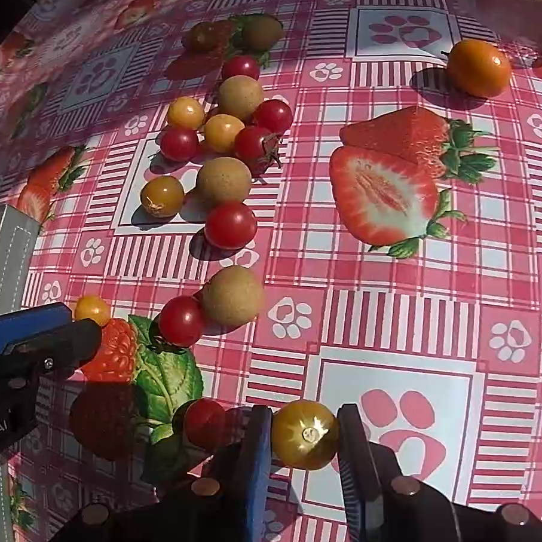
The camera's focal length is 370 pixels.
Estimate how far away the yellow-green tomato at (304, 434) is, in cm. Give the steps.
Real size ≈ 2.3 cm
Opposite edges: (303, 469), (307, 399)
Size in pixels = √((307 - 303)² + (469 - 399)²) = 70 px
Distance from the camera = focal length · real size / size in pixels = 370 · 2.3 / 70 = 12.2 cm
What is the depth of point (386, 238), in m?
0.159
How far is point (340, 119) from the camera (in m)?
0.177
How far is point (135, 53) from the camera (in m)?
0.230
